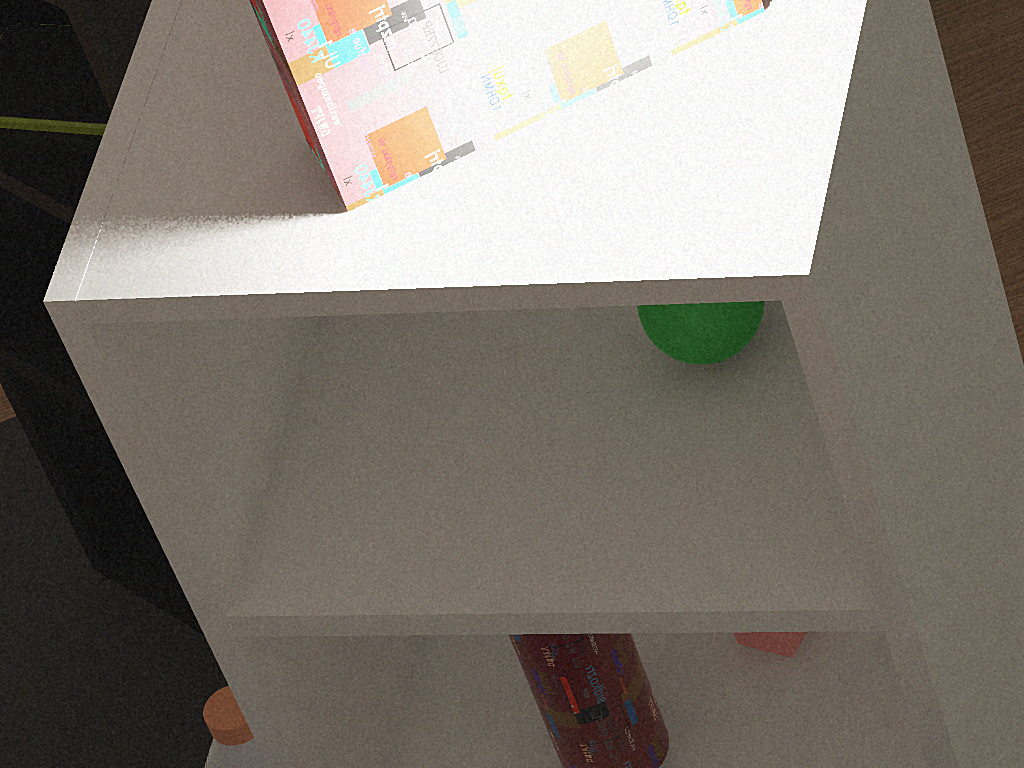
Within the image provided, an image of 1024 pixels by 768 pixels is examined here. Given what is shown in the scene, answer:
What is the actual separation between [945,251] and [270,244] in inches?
12.40

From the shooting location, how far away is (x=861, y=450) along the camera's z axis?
5.832ft

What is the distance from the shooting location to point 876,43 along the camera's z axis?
5.963 ft

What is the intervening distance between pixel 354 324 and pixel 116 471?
52.8cm

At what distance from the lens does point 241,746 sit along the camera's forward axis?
228.3cm

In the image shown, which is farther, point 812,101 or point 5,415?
point 5,415

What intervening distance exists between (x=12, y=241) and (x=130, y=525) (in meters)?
0.230

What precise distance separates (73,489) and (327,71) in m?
0.824

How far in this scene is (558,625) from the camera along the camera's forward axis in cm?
190.5

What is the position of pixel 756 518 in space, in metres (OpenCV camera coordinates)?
(0.106, 0.058, 1.906)

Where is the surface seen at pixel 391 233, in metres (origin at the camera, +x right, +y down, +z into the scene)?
(-0.049, -0.061, 1.783)

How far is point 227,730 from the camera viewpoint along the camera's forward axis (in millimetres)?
2271

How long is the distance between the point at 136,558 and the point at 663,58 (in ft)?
2.761

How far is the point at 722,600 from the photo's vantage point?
6.166 feet

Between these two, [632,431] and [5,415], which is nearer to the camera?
[632,431]

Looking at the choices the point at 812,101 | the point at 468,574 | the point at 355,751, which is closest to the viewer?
the point at 812,101

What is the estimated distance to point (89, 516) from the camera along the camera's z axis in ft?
8.365

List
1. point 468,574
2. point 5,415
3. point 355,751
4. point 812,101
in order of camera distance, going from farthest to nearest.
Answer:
point 5,415 → point 355,751 → point 468,574 → point 812,101

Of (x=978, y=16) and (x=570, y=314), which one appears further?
(x=978, y=16)

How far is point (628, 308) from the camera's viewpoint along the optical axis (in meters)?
2.014

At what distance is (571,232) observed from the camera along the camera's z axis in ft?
5.762

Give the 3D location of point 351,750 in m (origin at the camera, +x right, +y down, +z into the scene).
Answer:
(-0.076, 0.174, 2.091)

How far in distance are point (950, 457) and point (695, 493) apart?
0.368 ft
